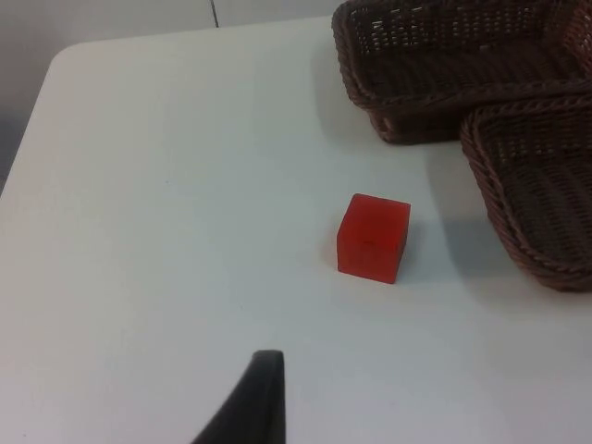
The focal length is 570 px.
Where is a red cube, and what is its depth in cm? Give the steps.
Position in the image: (373, 230)
Edge pixels: (362, 276), (381, 198)
Span in pixels = √((381 - 362)² + (276 - 198)²) = 80 px
Physical span ≈ 6.5 cm
Depth = focal length · physical span / span in pixels = 570 · 6.5 / 80 = 46.3 cm
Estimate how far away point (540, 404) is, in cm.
39.1
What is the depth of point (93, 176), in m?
0.572
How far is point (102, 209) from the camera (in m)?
0.542
